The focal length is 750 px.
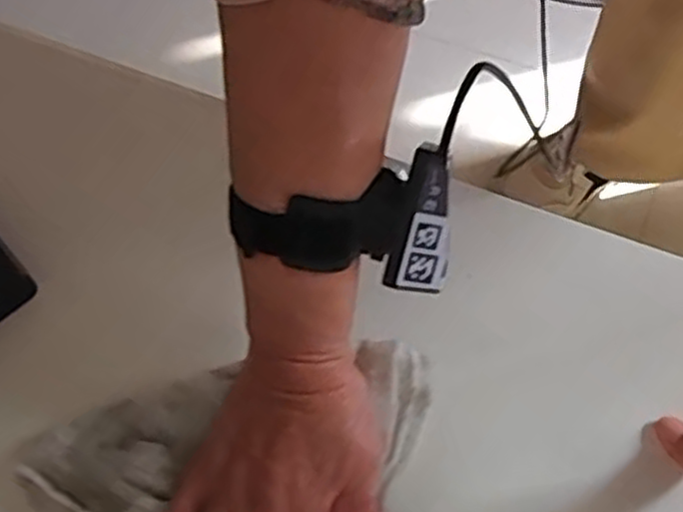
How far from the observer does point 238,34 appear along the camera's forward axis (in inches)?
12.06

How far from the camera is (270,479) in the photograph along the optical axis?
374 millimetres

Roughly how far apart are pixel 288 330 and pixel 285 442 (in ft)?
0.187

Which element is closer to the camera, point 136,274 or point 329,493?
point 329,493

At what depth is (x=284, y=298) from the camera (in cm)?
35.5

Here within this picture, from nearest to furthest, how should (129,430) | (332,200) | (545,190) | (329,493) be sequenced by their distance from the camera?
(332,200) → (329,493) → (129,430) → (545,190)

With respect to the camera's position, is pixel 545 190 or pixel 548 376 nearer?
pixel 548 376

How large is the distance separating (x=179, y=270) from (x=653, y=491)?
0.308 meters

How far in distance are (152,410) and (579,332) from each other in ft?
0.828

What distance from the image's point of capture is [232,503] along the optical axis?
378 millimetres

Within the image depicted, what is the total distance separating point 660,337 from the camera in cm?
43.1

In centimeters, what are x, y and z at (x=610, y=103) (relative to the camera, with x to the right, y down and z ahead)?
(25.8, -14.6, 69.5)

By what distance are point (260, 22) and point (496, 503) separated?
0.892 feet

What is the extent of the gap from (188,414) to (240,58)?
207mm

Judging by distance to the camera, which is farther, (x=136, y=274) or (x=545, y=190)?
(x=545, y=190)

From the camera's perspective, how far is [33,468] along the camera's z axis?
419mm

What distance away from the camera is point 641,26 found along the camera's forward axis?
61.1cm

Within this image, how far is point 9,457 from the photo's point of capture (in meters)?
0.424

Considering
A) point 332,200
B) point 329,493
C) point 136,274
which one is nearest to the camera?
point 332,200

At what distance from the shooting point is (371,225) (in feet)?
1.172

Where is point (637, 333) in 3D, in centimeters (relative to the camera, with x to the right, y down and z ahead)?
(17.8, 4.6, 43.7)

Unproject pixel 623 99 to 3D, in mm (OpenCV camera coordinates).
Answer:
(265, -147, 681)

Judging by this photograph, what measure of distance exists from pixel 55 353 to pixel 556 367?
300 millimetres
